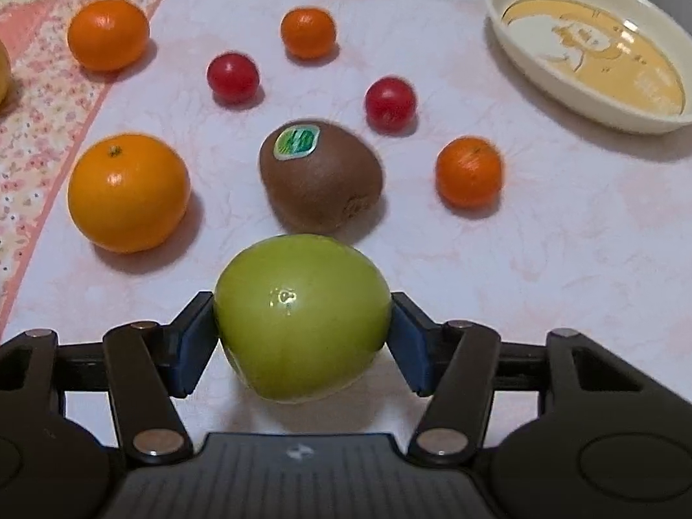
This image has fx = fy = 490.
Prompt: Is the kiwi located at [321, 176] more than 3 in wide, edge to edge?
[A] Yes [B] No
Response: B

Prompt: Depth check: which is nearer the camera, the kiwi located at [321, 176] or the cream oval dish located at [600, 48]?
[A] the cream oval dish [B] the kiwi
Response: B

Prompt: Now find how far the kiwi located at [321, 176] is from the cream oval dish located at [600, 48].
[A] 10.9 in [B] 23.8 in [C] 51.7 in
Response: A

